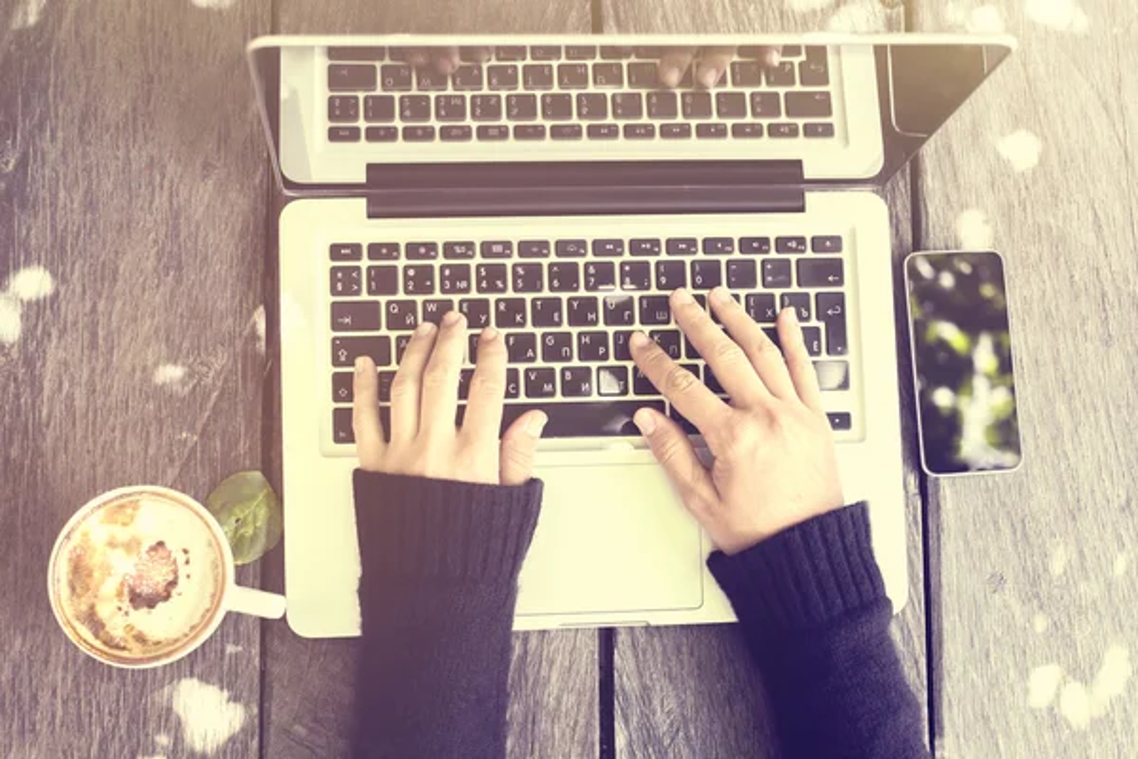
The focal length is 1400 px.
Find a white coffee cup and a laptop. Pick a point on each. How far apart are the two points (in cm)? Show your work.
White coffee cup: pixel (124, 545), depth ≈ 70.2 cm
Laptop: pixel (590, 268), depth ≈ 74.3 cm
Offset in the image plane ≈ 27.3 cm
Depth offset = 74.3 − 70.2 = 4.1 cm
Straight-line distance = √(offset in the image plane² + depth offset²) = √(27.3² + 4.1²) = 27.6 cm
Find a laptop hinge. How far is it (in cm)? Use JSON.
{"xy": [585, 188], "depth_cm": 74.5}
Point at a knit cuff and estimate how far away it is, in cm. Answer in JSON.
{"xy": [442, 528], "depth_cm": 74.0}
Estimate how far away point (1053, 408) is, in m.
0.779
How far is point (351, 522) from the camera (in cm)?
72.8
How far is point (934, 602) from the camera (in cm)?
76.6
